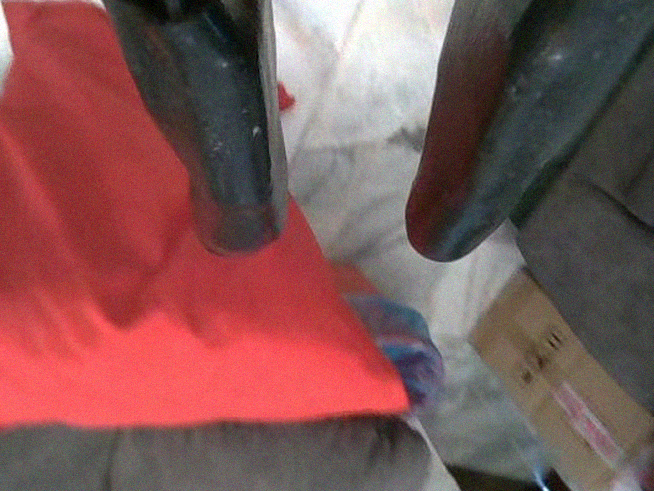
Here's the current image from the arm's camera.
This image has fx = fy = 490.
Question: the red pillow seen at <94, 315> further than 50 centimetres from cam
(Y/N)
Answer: N

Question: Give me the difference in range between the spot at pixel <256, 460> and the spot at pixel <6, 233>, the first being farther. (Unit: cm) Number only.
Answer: 6.8

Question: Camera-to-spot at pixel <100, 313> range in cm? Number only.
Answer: 28.2

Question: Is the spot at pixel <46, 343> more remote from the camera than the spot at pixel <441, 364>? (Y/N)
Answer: N

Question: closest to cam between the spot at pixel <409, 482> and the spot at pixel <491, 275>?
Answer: spot at pixel <409, 482>

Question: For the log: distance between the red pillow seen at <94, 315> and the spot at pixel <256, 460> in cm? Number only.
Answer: 17.0

